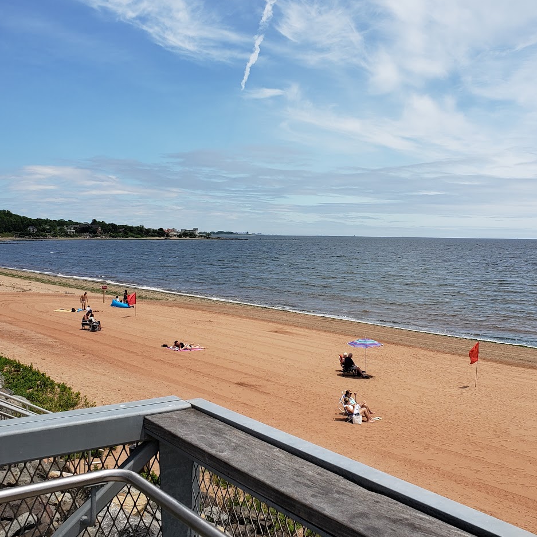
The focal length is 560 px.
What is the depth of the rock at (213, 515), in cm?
376.0
